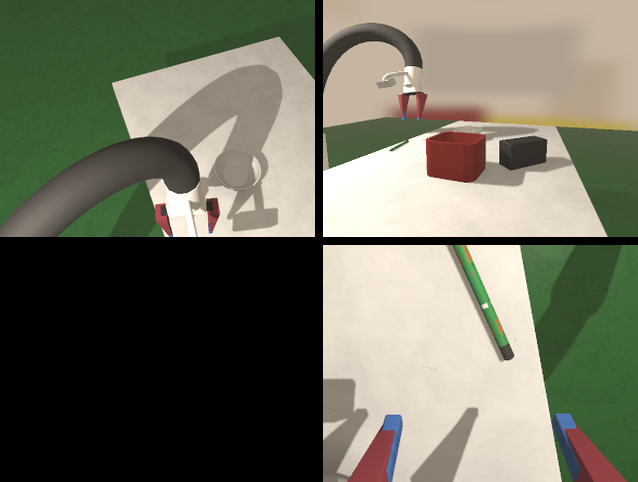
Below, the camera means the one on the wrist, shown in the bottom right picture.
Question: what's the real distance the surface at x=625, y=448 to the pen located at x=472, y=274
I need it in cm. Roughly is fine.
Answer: Somewhere around 116 centimeters.

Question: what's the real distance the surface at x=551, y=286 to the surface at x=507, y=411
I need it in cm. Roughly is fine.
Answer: Somewhere around 71 centimeters.

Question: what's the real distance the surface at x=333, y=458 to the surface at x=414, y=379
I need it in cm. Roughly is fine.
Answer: Somewhere around 13 centimeters.

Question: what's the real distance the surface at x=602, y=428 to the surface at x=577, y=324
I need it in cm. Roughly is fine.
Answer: Somewhere around 43 centimeters.

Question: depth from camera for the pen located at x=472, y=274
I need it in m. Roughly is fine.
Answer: It's about 0.19 meters away.

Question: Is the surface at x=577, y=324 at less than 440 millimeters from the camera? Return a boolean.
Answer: False

